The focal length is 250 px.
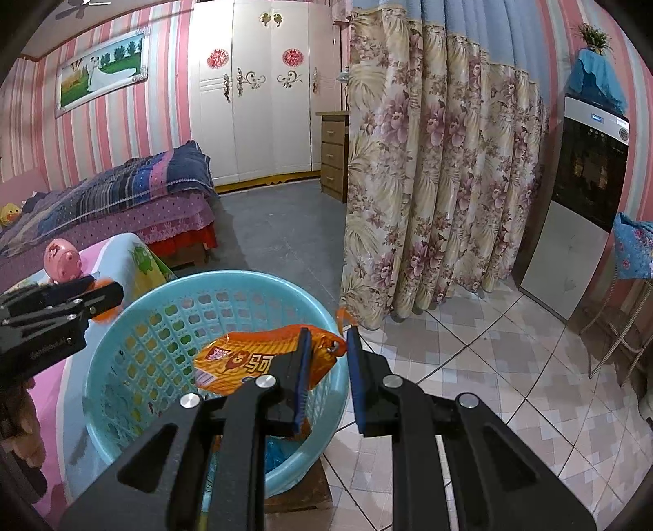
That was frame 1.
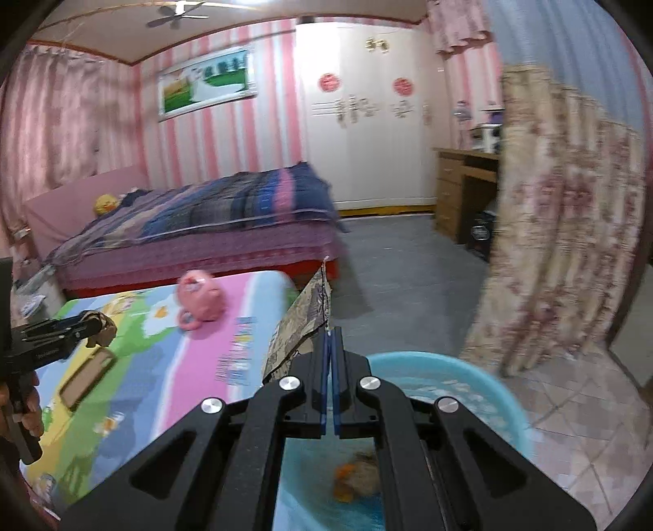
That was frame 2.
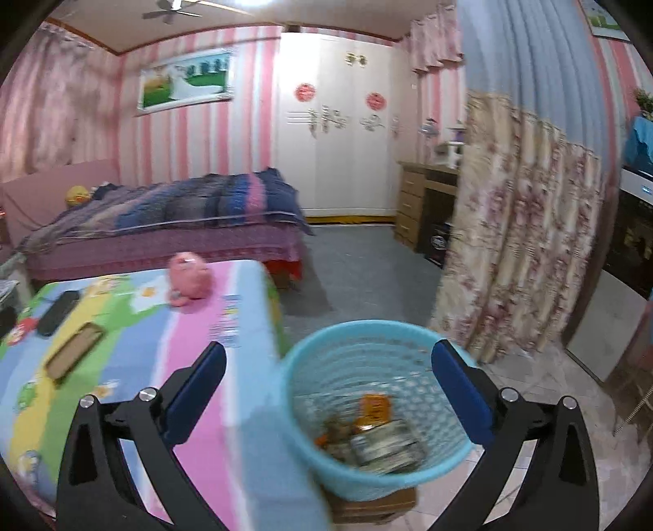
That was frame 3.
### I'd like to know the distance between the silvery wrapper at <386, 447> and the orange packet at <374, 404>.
0.087 metres

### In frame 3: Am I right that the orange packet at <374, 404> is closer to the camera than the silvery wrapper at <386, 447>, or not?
no

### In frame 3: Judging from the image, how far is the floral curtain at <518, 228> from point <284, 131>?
2.241 metres

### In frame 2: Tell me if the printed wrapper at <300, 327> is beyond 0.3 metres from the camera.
no

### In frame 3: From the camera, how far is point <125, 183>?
2.374 metres

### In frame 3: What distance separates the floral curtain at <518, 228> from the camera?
0.576 metres

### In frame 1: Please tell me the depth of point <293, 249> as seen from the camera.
1.357 metres

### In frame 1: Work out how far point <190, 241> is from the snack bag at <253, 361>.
1.128 metres

